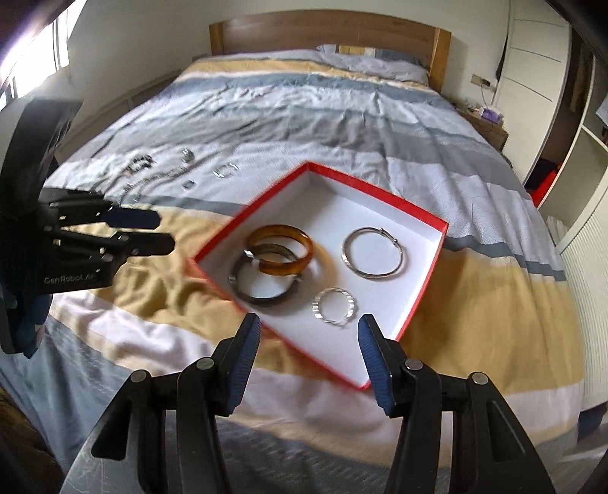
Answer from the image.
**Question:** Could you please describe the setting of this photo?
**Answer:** It is a bedroom with a large bed.

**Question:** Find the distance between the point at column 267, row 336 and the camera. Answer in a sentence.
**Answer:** The distance from the camera to the point at column 267, row 336 is 0.199 m.

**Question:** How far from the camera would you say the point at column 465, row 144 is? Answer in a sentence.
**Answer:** From the lens, the point at column 465, row 144 is about 0.447 m away.

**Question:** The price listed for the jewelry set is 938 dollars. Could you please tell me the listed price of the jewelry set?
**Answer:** 938 dollars

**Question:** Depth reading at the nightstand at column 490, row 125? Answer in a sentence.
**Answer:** The nightstand at column 490, row 125 has a depth from the camera of 1.029 m.

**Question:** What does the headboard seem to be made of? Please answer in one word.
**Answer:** Wood

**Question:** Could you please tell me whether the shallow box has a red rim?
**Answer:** Yes, it does.

